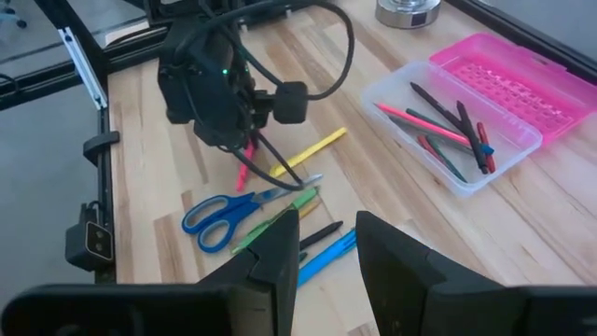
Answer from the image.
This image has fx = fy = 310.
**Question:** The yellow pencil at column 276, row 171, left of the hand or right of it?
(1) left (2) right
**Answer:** 1

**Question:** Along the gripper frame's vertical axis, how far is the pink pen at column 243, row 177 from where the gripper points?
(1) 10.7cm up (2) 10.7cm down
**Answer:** 2

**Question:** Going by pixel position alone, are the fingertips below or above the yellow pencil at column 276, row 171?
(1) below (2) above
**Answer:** 1

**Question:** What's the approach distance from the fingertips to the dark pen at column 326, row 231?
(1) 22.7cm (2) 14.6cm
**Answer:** 1

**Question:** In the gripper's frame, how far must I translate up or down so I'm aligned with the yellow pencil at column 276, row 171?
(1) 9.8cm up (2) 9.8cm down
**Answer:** 2

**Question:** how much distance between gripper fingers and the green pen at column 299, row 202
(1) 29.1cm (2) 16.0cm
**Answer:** 1

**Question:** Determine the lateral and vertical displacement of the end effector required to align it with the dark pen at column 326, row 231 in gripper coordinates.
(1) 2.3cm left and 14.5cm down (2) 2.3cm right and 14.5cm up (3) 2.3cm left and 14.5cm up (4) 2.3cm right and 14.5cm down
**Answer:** 4

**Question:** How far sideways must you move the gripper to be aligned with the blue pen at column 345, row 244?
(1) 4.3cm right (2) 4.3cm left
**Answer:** 1

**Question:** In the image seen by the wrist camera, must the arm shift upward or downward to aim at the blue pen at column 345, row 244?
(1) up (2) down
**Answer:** 2

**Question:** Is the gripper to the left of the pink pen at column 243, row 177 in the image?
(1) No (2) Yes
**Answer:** 1

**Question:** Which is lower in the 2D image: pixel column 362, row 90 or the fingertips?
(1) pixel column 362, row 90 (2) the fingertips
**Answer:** 2

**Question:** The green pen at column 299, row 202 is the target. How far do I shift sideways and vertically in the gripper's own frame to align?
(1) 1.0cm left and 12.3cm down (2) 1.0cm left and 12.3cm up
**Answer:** 1

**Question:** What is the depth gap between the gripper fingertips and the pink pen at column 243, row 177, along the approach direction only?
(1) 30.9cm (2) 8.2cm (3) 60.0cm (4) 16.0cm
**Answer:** 1

